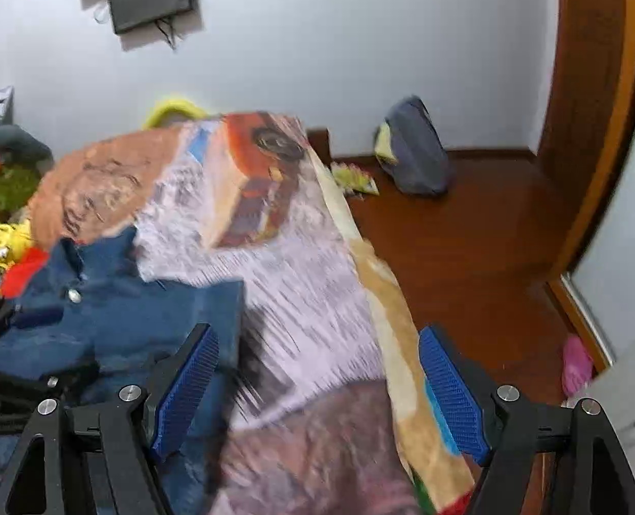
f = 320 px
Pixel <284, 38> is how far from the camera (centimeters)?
That's 113.9 cm.
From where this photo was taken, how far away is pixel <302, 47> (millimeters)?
Its depth is about 1179 mm.
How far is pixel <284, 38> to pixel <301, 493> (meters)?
Approximately 1.494 m.
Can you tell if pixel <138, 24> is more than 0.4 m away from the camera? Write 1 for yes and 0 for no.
1
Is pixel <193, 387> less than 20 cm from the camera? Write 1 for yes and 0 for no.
1
